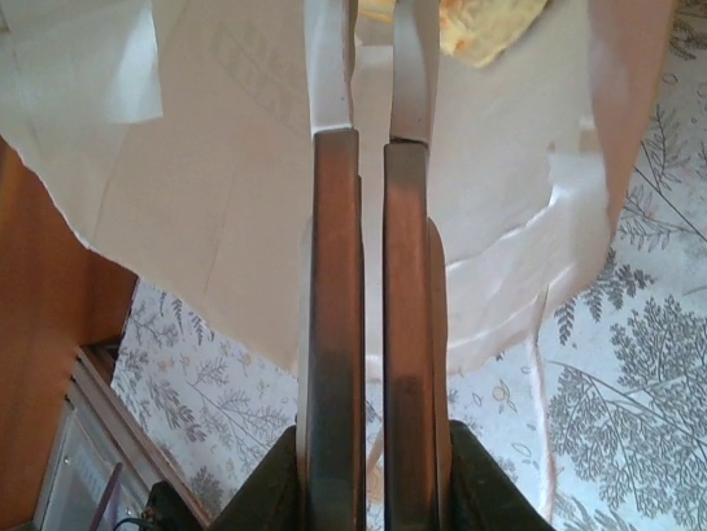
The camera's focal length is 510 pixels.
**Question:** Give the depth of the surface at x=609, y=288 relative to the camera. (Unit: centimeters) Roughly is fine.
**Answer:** Maybe 25 cm.

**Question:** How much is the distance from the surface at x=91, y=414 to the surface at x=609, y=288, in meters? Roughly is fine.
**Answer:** Around 0.57 m, point to point.

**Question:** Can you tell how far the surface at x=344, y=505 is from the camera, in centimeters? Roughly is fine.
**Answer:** 7 cm.

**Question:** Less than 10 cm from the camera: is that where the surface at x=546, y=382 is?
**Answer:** no

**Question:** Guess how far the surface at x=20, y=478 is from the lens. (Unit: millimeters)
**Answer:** The surface at x=20, y=478 sits about 639 mm away.

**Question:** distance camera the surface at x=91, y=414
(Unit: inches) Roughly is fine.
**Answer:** It's roughly 23 in from the lens.

